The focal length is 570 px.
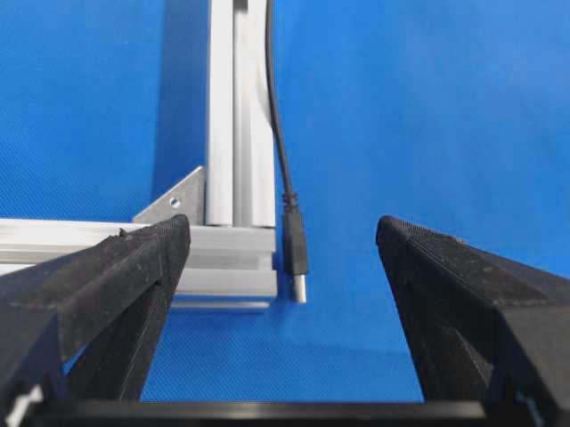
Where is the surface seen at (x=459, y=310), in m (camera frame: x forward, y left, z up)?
(0.099, -0.032, -0.018)

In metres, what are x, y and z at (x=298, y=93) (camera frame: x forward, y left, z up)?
(0.303, -0.013, 0.062)

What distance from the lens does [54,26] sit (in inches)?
11.36

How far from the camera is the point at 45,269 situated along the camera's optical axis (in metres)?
0.098

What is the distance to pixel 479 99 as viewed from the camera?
32.9 cm

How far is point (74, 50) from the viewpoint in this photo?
0.285 metres

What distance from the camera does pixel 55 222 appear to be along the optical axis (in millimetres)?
221

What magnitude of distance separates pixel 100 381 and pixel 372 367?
15.9 centimetres

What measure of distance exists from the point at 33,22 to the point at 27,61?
2.5 centimetres

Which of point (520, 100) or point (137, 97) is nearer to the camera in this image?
point (137, 97)

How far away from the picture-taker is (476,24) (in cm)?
35.5

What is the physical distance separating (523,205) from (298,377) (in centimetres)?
15.6

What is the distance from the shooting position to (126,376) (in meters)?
0.119

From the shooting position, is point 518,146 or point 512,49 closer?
point 518,146

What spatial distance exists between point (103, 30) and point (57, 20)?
2.3 centimetres

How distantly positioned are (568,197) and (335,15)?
168 millimetres

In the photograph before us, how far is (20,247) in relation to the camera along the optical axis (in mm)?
214

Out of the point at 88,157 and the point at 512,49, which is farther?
the point at 512,49

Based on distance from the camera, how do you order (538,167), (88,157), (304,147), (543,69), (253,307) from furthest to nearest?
(543,69), (538,167), (304,147), (88,157), (253,307)

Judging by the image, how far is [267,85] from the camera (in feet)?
0.883

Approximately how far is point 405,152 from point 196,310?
0.462ft

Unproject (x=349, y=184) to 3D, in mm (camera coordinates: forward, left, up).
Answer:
(286, -38, 13)

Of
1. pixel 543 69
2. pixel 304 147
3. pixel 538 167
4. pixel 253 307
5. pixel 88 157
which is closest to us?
pixel 253 307
